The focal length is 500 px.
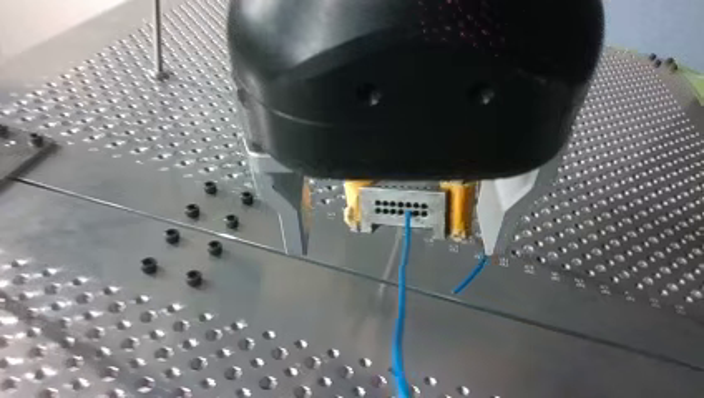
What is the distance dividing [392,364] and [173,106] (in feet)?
1.072

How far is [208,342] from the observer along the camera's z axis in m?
0.291

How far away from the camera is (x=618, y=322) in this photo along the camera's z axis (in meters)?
0.368

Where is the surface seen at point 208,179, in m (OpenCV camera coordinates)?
(-0.120, -0.028, 0.407)

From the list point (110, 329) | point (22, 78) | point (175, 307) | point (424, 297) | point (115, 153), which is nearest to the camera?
point (110, 329)

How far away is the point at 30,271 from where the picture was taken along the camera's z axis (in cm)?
30.6

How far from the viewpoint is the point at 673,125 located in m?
0.666

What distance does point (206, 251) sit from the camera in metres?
0.346

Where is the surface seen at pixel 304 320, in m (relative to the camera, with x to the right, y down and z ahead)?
(-0.033, 0.067, 0.317)

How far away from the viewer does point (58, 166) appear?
38.5 cm

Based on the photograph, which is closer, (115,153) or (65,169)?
(65,169)

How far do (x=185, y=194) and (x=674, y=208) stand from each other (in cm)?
46.6

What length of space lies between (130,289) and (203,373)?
3.02 inches

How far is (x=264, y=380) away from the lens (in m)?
0.281

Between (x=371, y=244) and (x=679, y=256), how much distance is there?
0.922 ft

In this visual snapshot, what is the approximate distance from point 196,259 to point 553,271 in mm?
270

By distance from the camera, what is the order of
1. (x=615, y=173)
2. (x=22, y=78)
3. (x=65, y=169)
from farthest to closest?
(x=615, y=173) → (x=22, y=78) → (x=65, y=169)

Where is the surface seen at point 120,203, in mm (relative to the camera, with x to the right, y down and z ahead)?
(-172, -8, 368)

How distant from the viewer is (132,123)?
0.447m

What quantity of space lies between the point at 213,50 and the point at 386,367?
1.459ft

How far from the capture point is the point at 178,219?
365 mm

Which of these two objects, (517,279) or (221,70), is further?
(221,70)

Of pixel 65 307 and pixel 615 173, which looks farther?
pixel 615 173
